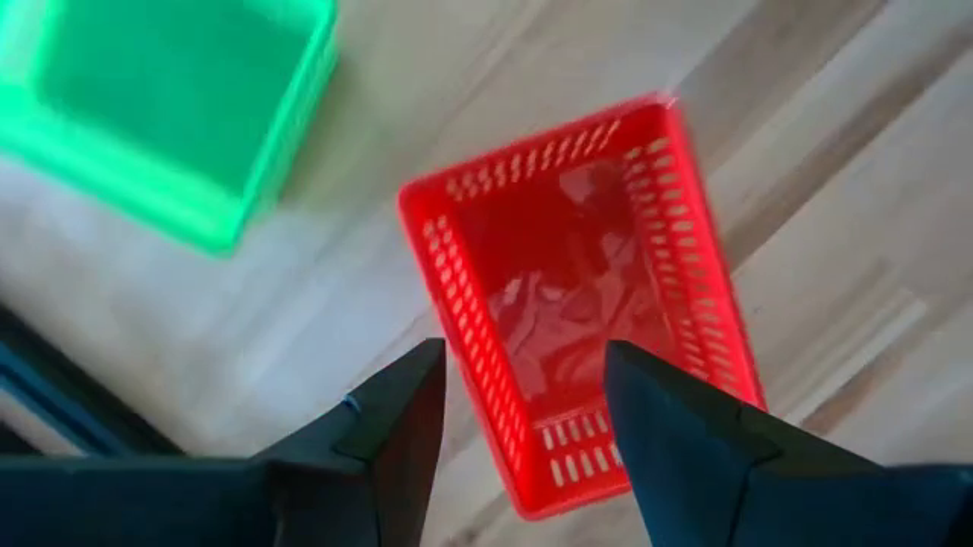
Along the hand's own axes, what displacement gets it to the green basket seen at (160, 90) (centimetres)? 17.2 centimeters to the left, then 6.0 centimeters up, then 15.9 centimeters forward
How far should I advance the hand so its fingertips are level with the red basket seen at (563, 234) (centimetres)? 14.1 centimeters
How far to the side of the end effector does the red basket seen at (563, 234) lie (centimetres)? 2.6 centimeters to the right
